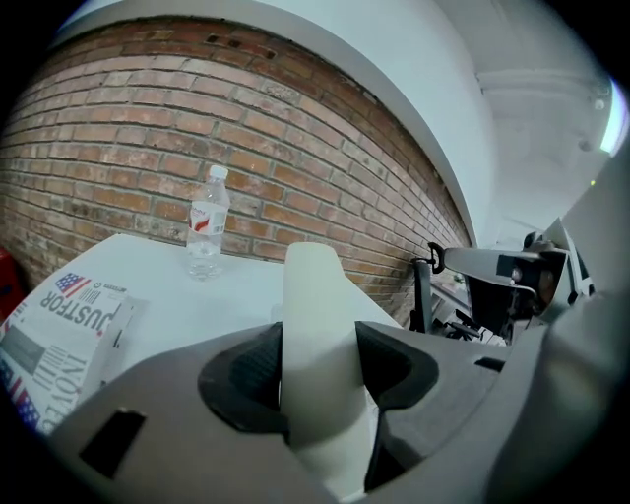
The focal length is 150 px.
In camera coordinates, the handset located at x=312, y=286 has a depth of 3.7 in.
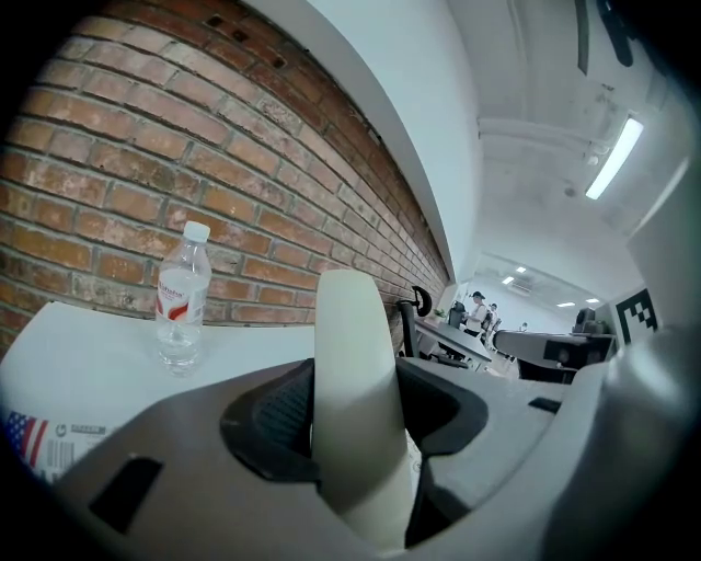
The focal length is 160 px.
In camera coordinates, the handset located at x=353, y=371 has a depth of 3.2 in.
